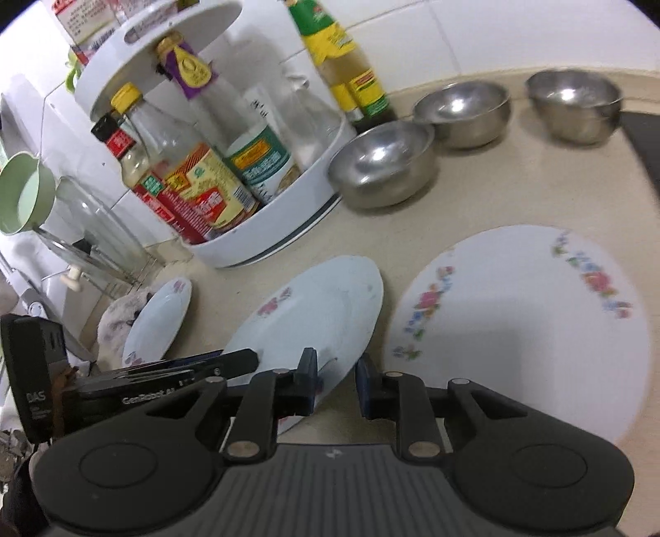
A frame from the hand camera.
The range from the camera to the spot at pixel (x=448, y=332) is 19 cm.
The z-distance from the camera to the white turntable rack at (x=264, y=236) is 33 cm.
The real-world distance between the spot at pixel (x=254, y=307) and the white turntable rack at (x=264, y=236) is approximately 8 cm.
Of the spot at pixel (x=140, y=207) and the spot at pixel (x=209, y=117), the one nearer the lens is the spot at pixel (x=209, y=117).
